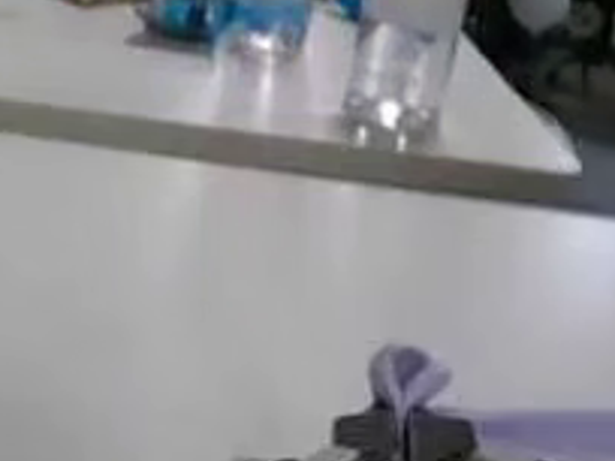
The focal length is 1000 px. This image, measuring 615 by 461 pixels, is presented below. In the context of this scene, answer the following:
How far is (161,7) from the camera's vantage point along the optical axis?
30.17 inches

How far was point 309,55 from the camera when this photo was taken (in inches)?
31.21

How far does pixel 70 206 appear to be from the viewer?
1.589 ft

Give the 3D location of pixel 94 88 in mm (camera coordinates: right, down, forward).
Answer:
(-136, -91, 641)

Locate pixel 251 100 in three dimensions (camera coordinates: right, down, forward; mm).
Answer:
(-37, -88, 670)

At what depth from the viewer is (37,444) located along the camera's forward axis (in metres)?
0.33

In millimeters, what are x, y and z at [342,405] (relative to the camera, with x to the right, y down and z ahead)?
(13, 65, 378)

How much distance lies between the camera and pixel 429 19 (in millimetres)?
639

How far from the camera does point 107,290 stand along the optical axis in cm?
42.3

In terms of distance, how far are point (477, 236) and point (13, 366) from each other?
0.26 meters

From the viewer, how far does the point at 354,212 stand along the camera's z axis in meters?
0.53

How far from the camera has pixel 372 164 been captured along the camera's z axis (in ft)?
2.08

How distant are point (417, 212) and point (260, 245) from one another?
0.11m

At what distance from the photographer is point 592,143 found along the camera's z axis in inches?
129.53
